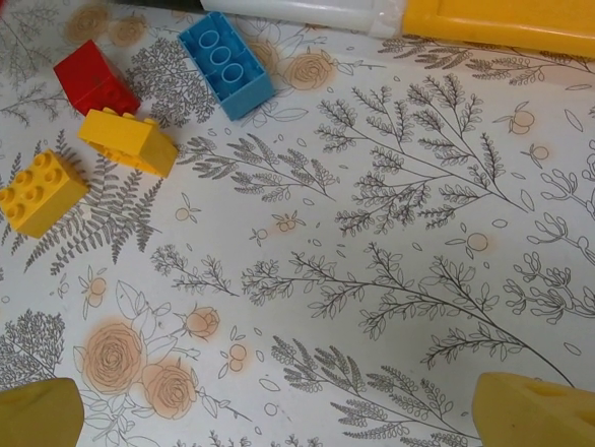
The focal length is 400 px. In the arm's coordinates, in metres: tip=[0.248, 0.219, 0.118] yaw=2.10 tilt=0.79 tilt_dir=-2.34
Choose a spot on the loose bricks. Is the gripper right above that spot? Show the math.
Loose bricks: at (95, 77)
Going straight down, the gripper lands at: (334, 383)
Error right in the picture: about -0.130 m
Error up in the picture: about 0.178 m
Picture right, in the arm's axes = (cos(yaw), sin(yaw)) = (cos(2.10), sin(2.10)) = (-0.505, 0.863)
Picture up, in the arm's axes = (-sin(yaw), cos(yaw)) = (-0.863, -0.505)
Move = error right * picture right + error up * picture up = -0.130 * (-0.505, 0.863) + 0.178 * (-0.863, -0.505) = (-0.088, -0.202) m
Goal = tip + move = (0.248, 0.219) + (-0.088, -0.202) = (0.160, 0.017) m
Length of the move = sqrt((-0.088)^2 + (-0.202)^2) = 0.220 m
Lined up (within 0.02 m)? 0.220 >= 0.02, so no
